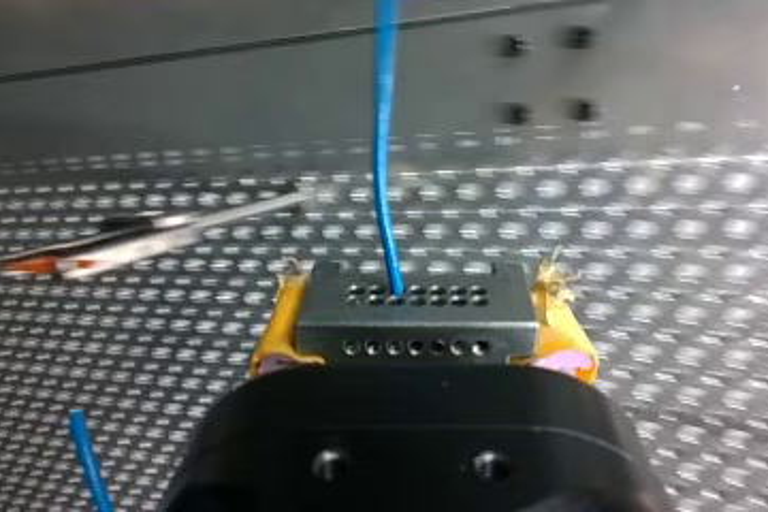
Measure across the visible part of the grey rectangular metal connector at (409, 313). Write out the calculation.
Real size ~ 4.1 cm
Edges: (301, 313), (534, 315)
Size in the image = sqrt((534 - 301)**2 + (315 - 313)**2) = 233 px
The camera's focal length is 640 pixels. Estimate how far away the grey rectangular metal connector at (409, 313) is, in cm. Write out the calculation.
Distance = focal length * real size / size in the image = 640 * 4.1 / 233 = 11.3 cm
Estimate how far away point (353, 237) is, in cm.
35.0
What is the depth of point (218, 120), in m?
0.362
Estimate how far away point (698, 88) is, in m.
0.272
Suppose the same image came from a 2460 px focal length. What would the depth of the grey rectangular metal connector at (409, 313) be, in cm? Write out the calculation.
Distance = focal length * real size / size in the image = 2460 * 4.1 / 233 = 43.3 cm
